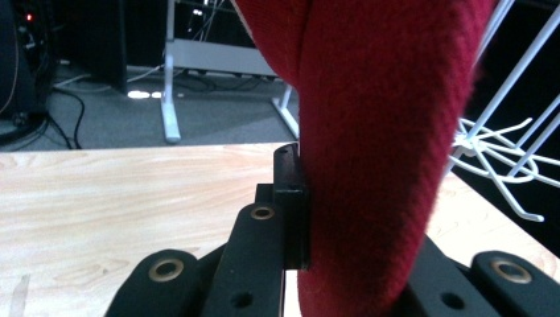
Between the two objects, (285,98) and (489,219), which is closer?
(489,219)

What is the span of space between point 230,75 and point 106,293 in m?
1.986

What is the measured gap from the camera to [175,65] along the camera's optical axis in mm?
1468

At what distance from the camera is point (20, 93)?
44.75 inches

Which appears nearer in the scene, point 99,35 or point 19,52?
point 19,52

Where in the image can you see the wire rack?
(509, 152)

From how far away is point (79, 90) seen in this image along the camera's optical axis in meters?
1.466

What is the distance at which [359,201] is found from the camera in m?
0.060

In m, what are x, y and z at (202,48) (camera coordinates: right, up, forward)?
(-0.396, 0.565, 1.461)

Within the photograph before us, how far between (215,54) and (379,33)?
1.589 metres

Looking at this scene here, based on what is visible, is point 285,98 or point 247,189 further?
point 285,98

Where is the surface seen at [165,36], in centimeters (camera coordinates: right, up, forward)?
(-53.3, 57.0, 132.7)

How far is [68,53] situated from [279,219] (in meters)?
1.924

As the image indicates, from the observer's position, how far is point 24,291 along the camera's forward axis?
24.8 centimetres

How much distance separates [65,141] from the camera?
1.159m

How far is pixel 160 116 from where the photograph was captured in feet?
4.797

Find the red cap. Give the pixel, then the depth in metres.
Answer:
[382, 132], 0.052 metres

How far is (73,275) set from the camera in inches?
10.54

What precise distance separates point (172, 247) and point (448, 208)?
47.7 cm
